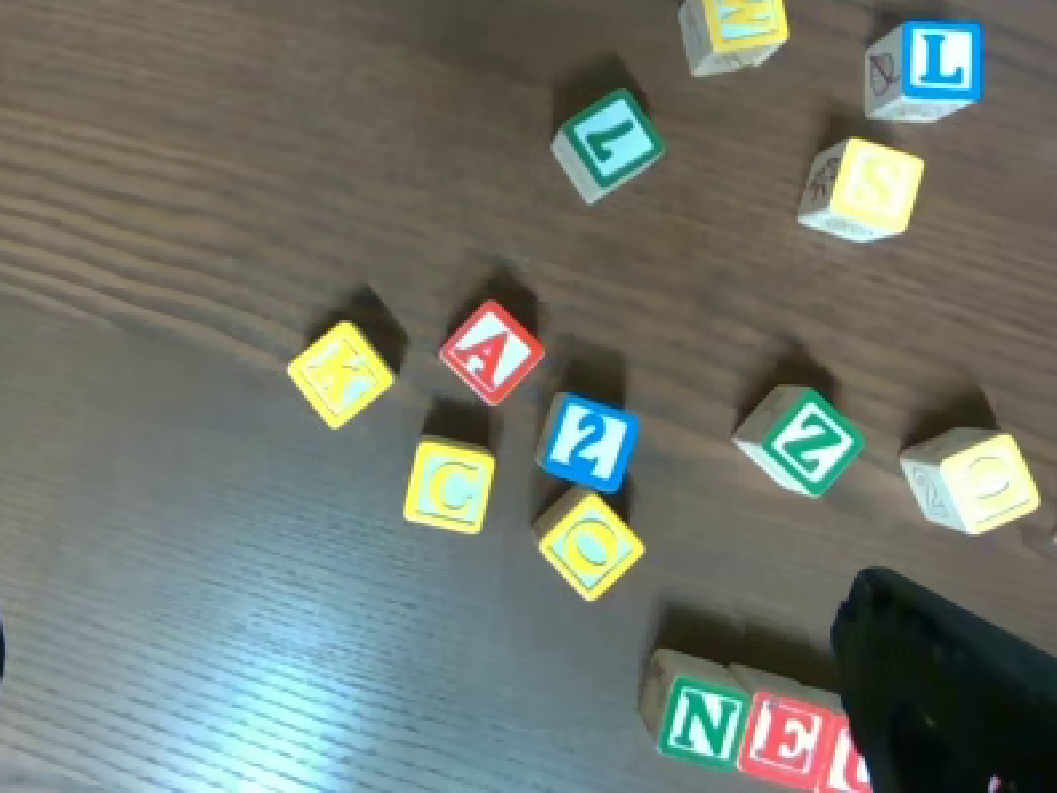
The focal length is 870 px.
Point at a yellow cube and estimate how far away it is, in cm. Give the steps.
Pixel: (340, 375)
Opposite edges: (307, 400), (373, 349)
Size in pixels = √((373 - 307)² + (400 - 349)²) = 83 px
True size ≈ 3.1 cm
Distance from the camera = focal length · true size / size in pixels = 870 · 3.1 / 83 = 32.5 cm
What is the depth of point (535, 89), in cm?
36.2
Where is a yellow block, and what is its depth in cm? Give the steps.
Pixel: (452, 468)
Opposite edges: (441, 528), (458, 444)
Size in pixels = √((458 - 441)² + (528 - 444)²) = 86 px
True size ≈ 3.2 cm
Distance from the camera = focal length · true size / size in pixels = 870 · 3.2 / 86 = 32.4 cm
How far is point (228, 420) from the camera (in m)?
0.36
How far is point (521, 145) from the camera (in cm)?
36.1
